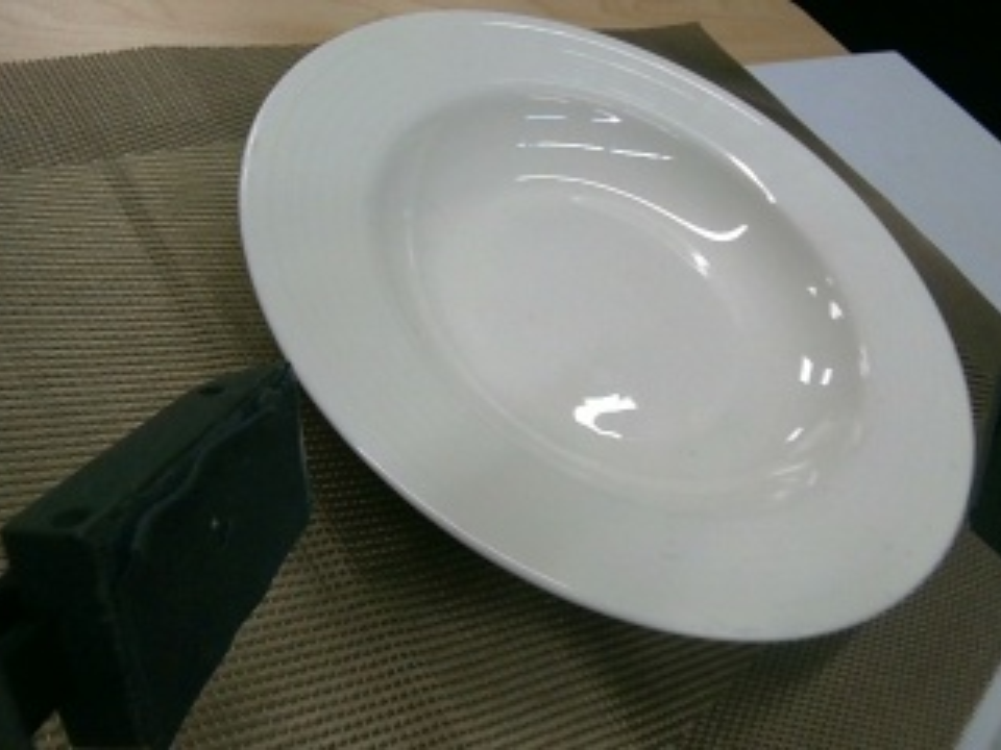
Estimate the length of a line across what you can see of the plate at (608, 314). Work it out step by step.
Real size ~ 20.0 cm
Edges: (253, 123), (960, 526)
Size in pixels = sqrt((960 - 253)**2 + (526 - 123)**2) = 814 px
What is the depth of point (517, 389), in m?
0.180
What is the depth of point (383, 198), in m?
0.177
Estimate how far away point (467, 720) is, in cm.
13.8
